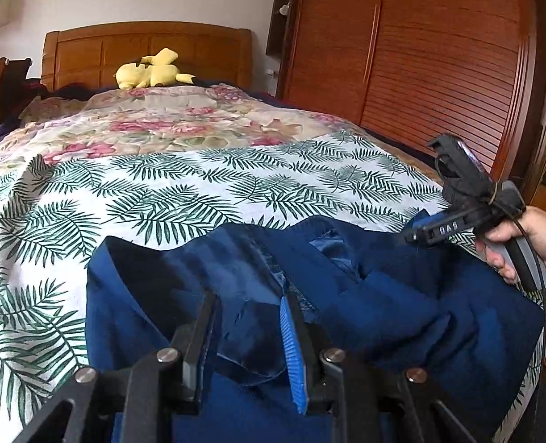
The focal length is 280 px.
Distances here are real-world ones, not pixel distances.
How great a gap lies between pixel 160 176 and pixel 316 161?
385 mm

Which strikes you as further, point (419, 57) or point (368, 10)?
point (368, 10)

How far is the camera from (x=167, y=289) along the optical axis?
212mm

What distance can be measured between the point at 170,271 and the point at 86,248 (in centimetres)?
13.5

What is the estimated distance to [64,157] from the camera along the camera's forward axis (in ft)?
1.696

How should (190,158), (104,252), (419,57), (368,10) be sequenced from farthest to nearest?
1. (368,10)
2. (419,57)
3. (190,158)
4. (104,252)

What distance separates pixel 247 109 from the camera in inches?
47.57

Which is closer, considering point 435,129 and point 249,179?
point 249,179

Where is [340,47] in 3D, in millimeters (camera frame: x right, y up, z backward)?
(364, 895, -1178)

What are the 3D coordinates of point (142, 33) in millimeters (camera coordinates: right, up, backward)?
(-814, 1245, -1326)

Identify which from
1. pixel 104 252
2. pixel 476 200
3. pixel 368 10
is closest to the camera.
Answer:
pixel 104 252

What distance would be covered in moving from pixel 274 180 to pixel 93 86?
1.548 meters

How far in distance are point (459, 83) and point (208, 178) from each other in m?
0.918

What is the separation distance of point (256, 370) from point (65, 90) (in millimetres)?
1742

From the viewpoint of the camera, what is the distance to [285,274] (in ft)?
0.916

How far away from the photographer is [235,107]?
1.268 meters

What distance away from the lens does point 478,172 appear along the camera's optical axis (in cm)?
23.3

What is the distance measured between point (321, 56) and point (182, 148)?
3.663ft

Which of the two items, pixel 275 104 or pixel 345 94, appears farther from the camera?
pixel 275 104

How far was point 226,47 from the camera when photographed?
5.449 feet

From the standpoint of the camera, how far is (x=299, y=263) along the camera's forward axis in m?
0.298

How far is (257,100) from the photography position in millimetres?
1562

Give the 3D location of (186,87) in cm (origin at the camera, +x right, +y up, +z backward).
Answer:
(-48.7, 78.6, -140.0)
